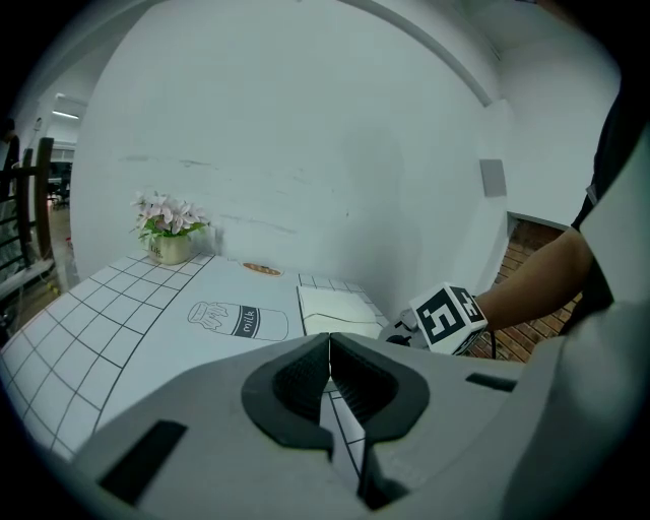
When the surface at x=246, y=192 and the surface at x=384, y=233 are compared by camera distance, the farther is the surface at x=384, y=233.
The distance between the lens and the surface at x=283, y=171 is 17.9 in.
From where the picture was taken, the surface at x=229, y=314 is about 10.6 in away.
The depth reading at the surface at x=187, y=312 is 8.8 in.
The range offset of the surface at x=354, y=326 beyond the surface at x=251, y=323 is 3.5 in.
